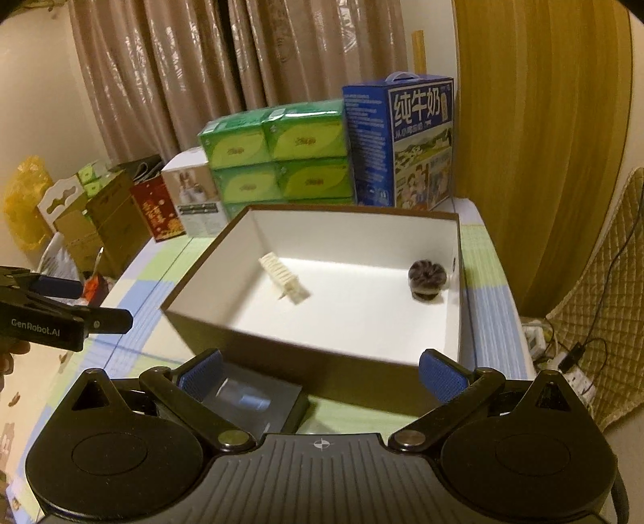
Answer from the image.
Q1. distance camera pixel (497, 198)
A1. approx. 61.7 centimetres

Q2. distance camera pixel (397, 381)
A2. approx. 25.8 centimetres

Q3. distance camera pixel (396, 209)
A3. approx. 40.9 centimetres

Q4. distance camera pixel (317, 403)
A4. approx. 34.4 centimetres

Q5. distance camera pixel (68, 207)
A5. approx. 99.6 centimetres

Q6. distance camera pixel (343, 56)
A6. approx. 101.1 centimetres

